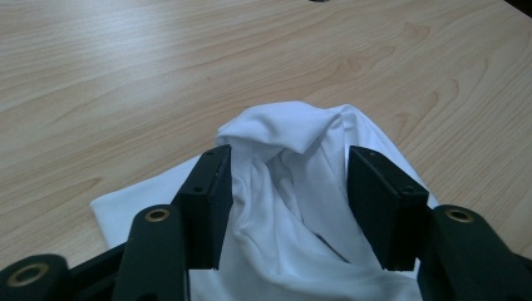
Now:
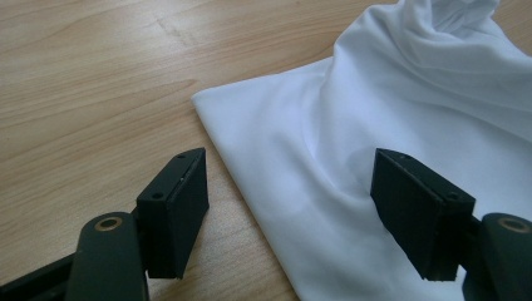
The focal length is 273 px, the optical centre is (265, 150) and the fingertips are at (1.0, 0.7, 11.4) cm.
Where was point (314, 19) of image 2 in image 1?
[222, 95]
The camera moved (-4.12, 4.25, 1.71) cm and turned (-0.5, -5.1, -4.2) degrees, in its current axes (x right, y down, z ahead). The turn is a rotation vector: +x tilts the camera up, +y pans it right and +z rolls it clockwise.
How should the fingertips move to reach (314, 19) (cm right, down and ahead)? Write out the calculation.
Match in image 1: (222, 95)
Lens distortion: small
With the camera's turn undone = (222, 95) rotated by (0.5, 5.1, 4.2) degrees = (251, 91)
Disparity in y = 91 - 19 = 72 px
Pixels from centre = 91 - 150 = -59 px
Depth = (focal length × move down - pixels from centre × move ahead) / disparity = (273 × 4.25 - (-59) × 1.71) / 72 = (1160.25 - (-100.89)) / 72 = 1261.14 / 72 = 17.5 cm
Right of the camera = (x - centre x) × depth / focal length = (314 - 265) × 17.5 / 273 = 3.1 cm
Down from the camera = (y - centre y) × depth / focal length = (19 - 150) × 17.5 / 273 = -8.4 cm
Offset = (right, down, depth) - fingertips = (3.1, -8.4, 17.5) - (1.0, 0.7, 11.4) = (2.1, -9.1, 6.1) cm
Between the fingers? no
